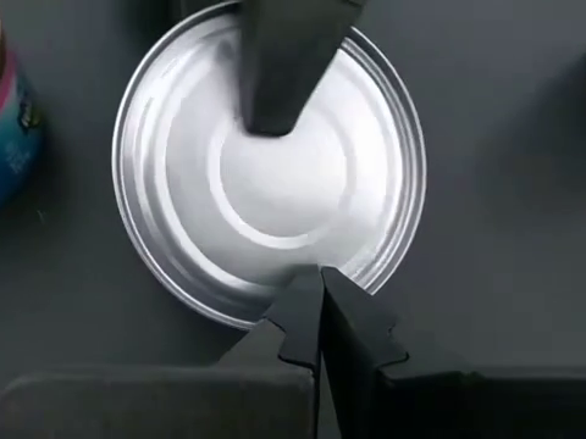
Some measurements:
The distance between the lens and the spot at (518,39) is 195 mm.
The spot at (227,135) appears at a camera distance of 116 mm.
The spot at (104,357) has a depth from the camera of 106 mm.
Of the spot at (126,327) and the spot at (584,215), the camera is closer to the spot at (126,327).
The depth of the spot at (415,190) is 125 mm.
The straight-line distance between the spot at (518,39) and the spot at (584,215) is 92 mm.
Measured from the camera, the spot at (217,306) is 112 mm away.
